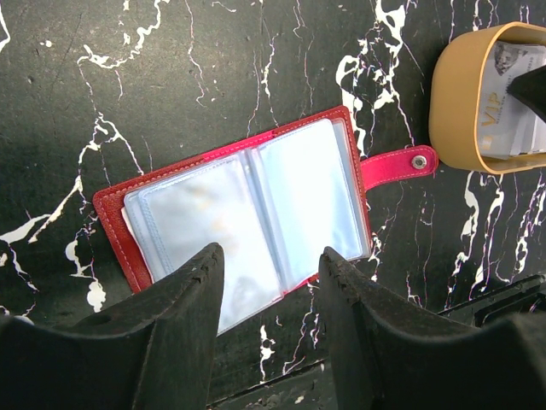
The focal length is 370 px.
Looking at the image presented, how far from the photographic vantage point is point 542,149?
1.050 feet

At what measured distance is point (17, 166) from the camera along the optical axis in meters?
0.16

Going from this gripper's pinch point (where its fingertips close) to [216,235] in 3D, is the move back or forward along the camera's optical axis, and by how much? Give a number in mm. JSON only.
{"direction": "forward", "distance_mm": 51}

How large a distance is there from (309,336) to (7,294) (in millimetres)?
185

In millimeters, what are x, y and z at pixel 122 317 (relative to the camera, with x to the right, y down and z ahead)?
(-31, 23, 76)

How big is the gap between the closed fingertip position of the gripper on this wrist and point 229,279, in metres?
0.07

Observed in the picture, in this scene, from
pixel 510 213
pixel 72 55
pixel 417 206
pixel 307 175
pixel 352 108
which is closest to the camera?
pixel 72 55

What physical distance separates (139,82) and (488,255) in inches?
13.90

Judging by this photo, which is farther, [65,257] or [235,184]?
[235,184]

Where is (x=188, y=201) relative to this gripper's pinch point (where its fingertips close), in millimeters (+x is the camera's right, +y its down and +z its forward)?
(-42, -21, 39)

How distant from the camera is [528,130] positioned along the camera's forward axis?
0.31 meters

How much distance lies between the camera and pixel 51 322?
0.581 feet

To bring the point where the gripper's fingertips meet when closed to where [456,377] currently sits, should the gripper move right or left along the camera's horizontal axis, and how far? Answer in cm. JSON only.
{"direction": "right", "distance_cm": 2.3}

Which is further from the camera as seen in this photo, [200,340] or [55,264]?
[55,264]

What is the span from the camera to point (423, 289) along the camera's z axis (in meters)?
0.32

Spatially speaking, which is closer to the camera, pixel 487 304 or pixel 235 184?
pixel 235 184

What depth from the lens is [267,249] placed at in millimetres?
220

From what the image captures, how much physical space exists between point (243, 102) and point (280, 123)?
26mm

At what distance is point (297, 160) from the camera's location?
0.22 metres

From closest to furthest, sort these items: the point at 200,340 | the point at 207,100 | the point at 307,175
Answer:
the point at 200,340
the point at 207,100
the point at 307,175

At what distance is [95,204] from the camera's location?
0.17 meters

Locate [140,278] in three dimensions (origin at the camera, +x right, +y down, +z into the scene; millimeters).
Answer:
(-68, 37, 188)

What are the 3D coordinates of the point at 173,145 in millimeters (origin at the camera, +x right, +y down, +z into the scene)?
(-51, -30, 190)

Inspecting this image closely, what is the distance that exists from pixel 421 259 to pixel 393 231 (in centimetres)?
4.9

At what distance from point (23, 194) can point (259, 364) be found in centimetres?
17.3

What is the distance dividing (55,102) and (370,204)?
7.98 inches

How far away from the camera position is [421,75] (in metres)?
0.27
